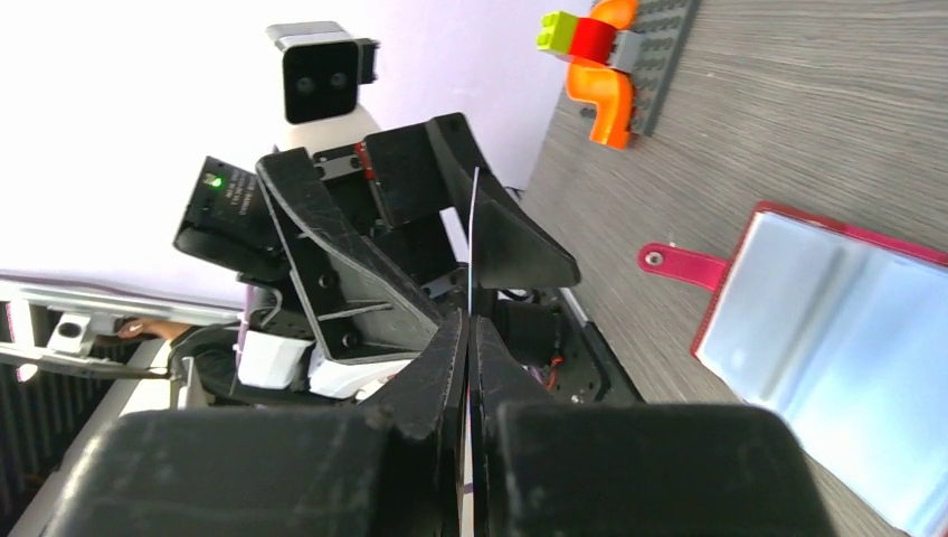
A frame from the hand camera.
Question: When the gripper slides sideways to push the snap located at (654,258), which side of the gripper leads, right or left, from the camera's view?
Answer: Right

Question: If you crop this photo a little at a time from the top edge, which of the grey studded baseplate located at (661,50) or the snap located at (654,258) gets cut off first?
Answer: The grey studded baseplate

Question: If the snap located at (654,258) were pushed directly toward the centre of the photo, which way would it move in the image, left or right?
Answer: Left

